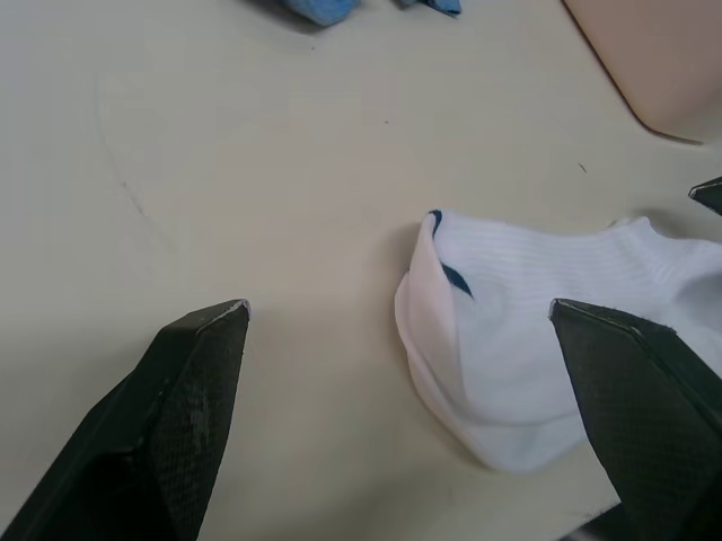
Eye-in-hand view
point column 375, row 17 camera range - 22.3cm
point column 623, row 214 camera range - 26.3cm
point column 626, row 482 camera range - 7.5cm
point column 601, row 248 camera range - 21.3cm
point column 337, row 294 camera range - 13.9cm
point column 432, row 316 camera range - 13.3cm
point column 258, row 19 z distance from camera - 18.1cm
